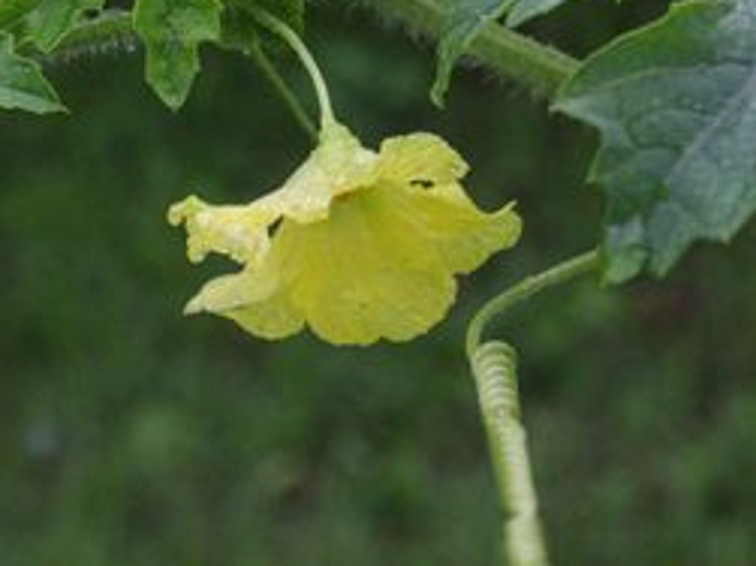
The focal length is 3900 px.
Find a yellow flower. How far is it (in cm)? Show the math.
Location: (347, 242)
Edges: (191, 260), (513, 212)
Size in pixels = √((513 - 191)² + (260 - 212)²) = 326 px
Real size ≈ 6.4 cm
Distance = focal length · real size / size in pixels = 3900 · 6.4 / 326 = 76.6 cm
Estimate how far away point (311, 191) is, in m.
0.759
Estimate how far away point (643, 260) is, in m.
0.680
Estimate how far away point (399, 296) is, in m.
0.769
